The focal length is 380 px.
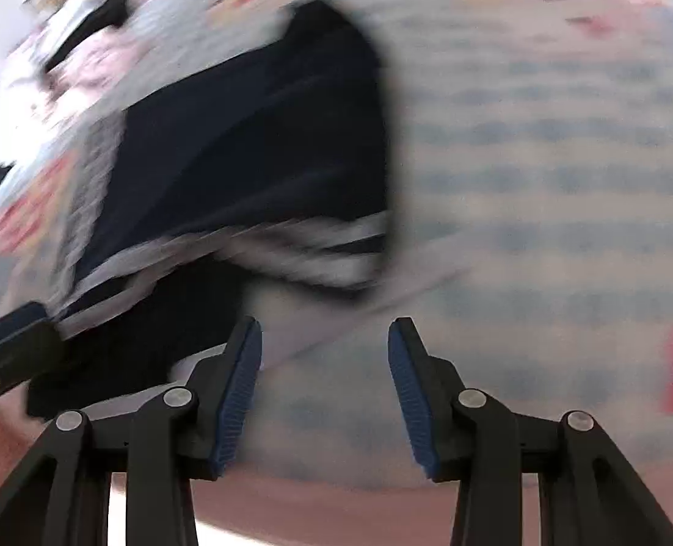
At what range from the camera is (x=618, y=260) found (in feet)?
0.38

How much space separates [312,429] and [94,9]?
673 millimetres

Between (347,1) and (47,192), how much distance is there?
31.3 centimetres

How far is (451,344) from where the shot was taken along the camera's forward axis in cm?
13.3

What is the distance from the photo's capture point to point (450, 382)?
0.269ft

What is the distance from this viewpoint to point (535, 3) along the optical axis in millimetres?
190

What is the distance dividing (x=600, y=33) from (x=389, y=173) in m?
0.18

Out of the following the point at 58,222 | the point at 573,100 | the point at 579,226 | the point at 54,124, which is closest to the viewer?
the point at 579,226

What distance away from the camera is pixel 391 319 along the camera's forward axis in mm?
145

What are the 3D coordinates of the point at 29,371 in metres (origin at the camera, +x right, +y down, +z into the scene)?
(-0.105, 0.039, 0.095)

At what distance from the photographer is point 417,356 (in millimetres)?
89

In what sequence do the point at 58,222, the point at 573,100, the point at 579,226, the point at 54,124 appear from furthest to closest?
the point at 54,124 > the point at 58,222 > the point at 573,100 > the point at 579,226

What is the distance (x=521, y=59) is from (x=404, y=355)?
0.18 m

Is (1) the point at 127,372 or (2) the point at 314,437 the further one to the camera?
(1) the point at 127,372

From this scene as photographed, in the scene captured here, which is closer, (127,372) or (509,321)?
(509,321)

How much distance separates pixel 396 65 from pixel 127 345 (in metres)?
0.22

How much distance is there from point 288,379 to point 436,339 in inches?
2.42

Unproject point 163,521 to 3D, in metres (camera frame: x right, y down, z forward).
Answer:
(-0.024, 0.038, 0.042)

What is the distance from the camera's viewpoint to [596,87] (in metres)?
0.14

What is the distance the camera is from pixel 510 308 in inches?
5.03

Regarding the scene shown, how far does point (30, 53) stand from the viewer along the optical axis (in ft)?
1.19

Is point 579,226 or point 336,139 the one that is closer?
point 579,226

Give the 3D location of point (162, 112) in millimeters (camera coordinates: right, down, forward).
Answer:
(-133, -120, 245)
